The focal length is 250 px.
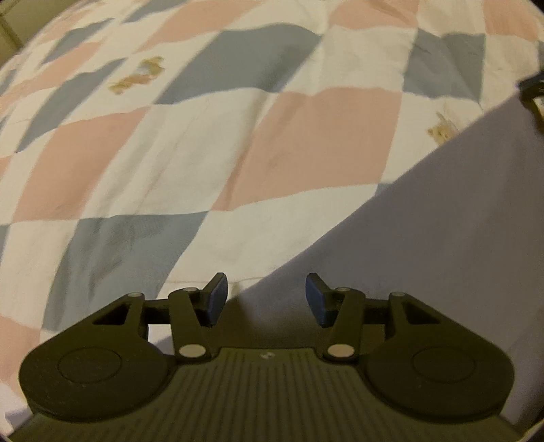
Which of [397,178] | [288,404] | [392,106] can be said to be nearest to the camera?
[288,404]

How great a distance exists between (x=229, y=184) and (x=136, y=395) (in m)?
0.180

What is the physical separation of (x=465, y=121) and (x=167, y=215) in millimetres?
332

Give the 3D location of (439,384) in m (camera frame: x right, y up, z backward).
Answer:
(0.040, -0.040, -0.040)

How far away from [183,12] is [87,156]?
0.282 m

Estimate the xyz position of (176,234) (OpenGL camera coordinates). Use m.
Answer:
(-0.076, -0.014, -0.198)

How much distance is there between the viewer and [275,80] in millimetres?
238

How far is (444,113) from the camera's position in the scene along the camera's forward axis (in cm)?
21.5

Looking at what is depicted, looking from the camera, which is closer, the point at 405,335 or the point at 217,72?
the point at 405,335

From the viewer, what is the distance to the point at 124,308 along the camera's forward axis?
83 millimetres

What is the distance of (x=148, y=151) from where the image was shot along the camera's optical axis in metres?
0.219

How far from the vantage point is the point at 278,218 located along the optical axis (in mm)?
189

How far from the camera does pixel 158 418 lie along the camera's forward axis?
0.036 m

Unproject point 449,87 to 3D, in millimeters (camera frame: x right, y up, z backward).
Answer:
(225, 163, -228)

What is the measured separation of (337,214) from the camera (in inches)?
7.06

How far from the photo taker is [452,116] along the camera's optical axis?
0.710 ft

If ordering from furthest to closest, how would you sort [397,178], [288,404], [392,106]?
[392,106] → [397,178] → [288,404]

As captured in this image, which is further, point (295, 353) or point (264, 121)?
point (264, 121)

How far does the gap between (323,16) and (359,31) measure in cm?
6.0

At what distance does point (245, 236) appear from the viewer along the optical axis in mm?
190

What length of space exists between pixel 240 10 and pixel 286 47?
4.97 inches

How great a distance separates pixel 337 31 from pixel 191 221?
29.7cm
